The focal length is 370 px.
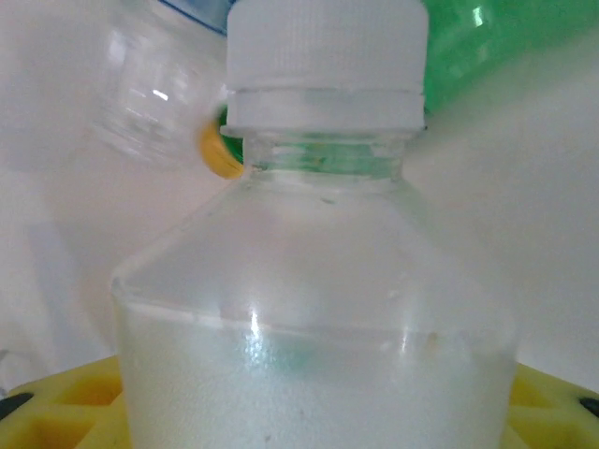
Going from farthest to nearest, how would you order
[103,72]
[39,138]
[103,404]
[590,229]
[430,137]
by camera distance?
[39,138]
[103,72]
[430,137]
[590,229]
[103,404]

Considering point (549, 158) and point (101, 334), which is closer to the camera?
point (549, 158)

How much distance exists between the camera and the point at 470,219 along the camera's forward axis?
0.470 ft

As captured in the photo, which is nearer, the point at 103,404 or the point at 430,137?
the point at 103,404

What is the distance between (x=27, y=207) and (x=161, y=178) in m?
0.231

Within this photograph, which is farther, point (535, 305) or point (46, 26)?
point (46, 26)

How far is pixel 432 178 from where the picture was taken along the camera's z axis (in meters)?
0.150

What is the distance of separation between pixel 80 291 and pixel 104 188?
10.8cm

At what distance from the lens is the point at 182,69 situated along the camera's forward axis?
0.158 meters

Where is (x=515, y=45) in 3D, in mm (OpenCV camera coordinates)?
(62, -51, 103)

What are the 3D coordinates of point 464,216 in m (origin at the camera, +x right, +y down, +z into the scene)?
(0.066, -0.003, 0.144)

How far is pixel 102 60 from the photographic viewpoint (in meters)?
0.274

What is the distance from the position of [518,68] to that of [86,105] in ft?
0.987

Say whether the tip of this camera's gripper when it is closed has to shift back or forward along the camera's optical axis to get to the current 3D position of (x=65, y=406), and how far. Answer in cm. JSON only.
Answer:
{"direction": "back", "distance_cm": 3.4}

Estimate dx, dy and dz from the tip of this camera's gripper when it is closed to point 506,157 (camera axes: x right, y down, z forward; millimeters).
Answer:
(75, -58, 40)

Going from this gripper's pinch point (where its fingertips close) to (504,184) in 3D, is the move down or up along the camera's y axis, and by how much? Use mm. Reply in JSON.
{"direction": "up", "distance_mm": 48}

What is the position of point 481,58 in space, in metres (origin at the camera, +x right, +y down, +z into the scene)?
(0.051, -0.046, 0.101)

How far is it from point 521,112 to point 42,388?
6.20 inches

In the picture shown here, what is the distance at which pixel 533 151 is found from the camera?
0.129 m

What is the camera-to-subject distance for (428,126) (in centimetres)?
14.8

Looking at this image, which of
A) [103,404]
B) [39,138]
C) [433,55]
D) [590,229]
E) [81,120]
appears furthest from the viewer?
[39,138]

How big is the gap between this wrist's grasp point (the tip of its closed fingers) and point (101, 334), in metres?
0.291

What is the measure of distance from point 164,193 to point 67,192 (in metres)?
0.139

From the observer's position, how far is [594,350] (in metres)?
0.125

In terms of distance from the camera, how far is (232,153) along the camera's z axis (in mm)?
153

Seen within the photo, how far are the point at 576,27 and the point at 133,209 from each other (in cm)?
26.6

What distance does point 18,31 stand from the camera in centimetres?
34.8
